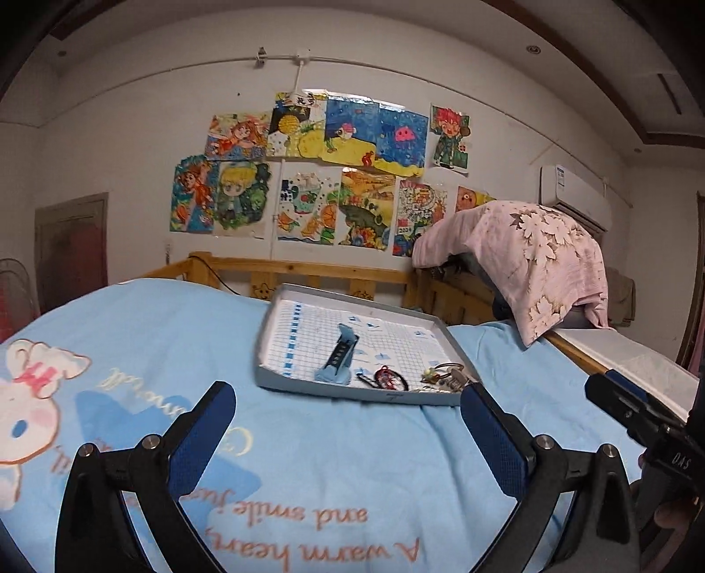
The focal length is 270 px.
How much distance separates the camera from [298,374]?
1.188 feet

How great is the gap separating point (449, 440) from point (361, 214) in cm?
105.9

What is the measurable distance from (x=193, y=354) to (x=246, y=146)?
107.5cm

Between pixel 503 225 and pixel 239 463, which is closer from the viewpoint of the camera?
pixel 239 463

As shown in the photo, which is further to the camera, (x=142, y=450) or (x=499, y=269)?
(x=499, y=269)

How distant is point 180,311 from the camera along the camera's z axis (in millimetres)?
356

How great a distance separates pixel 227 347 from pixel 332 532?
27.3 centimetres

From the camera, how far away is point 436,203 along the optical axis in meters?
1.202

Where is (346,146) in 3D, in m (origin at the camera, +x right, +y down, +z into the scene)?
(-0.009, -0.719, 1.070)

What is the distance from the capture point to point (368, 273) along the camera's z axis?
1214mm

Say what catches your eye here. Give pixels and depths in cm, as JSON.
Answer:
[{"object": "blue bedsheet", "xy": [308, 463], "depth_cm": 24.3}, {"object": "blue-grey wristwatch", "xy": [337, 356], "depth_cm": 34.0}, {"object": "pink floral cloth", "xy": [538, 260], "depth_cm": 52.1}, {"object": "shallow grey tray", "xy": [370, 394], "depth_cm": 33.9}]

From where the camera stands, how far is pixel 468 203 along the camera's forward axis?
1.221 metres

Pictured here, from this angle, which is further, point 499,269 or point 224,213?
point 224,213

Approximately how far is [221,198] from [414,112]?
100.3 centimetres

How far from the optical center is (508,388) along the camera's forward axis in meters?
0.390

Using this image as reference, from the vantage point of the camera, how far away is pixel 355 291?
1.226 m

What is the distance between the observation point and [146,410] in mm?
213

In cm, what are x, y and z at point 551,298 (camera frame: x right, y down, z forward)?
(46.6, -2.1, 49.7)
